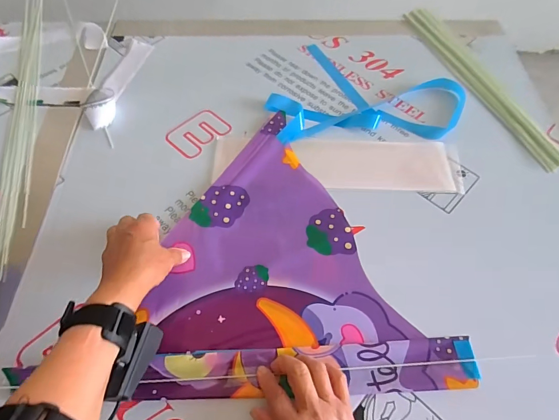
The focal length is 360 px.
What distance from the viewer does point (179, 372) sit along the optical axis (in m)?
0.39

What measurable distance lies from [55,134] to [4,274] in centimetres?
23.4

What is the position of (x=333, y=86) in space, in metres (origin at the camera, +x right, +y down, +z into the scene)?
(0.096, -0.219, 0.630)

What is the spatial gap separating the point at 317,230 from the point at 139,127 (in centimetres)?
33.3

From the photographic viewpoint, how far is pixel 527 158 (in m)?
0.56

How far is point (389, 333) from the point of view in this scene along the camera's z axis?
16.37 inches

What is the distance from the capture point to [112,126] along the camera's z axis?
57.3 centimetres

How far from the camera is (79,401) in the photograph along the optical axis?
253mm

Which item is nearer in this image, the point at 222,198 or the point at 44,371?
the point at 44,371

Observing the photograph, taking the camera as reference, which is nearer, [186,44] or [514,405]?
[514,405]

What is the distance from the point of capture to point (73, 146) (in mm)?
561

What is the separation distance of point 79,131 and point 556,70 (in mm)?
1632

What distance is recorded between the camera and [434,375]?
15.33 inches

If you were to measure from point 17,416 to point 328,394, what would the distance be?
25.6 cm

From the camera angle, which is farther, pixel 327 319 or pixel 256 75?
pixel 256 75

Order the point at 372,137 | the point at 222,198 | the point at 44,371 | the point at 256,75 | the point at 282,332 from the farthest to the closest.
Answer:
the point at 256,75, the point at 372,137, the point at 222,198, the point at 282,332, the point at 44,371

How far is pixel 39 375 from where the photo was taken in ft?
0.83

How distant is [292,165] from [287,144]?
3.8cm

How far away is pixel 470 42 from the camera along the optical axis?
697 millimetres

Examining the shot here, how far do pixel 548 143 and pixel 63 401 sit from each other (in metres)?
0.70

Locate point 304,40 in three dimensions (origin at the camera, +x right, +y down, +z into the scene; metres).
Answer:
(0.050, -0.332, 0.697)

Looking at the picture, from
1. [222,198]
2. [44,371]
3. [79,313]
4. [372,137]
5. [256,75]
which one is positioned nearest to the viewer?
[44,371]

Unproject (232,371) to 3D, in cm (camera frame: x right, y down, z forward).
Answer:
(-5.2, 17.8, 39.5)
